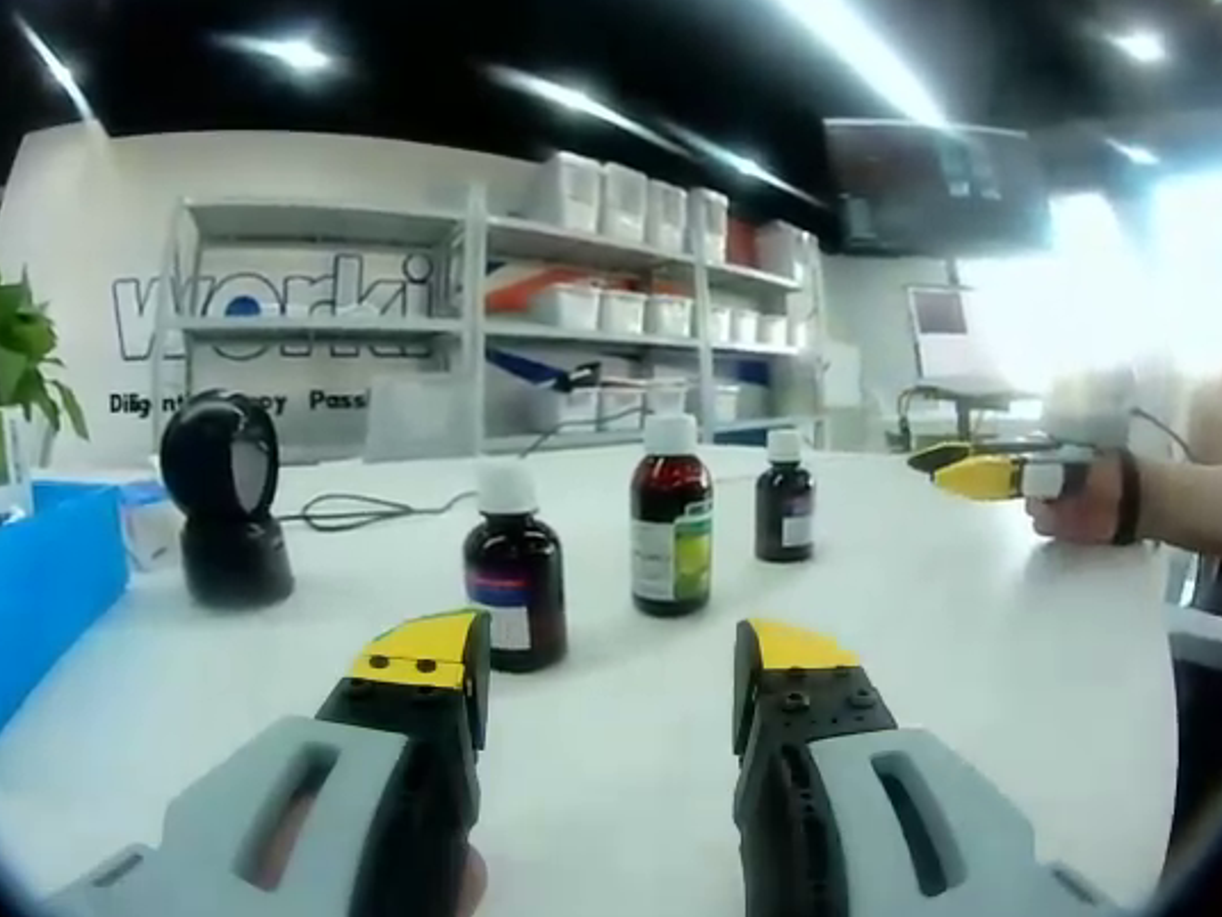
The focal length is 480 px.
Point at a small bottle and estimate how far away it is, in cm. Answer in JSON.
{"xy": [669, 477], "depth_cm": 26.1}
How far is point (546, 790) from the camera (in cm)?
12.4
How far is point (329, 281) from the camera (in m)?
2.055
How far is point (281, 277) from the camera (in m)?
1.884
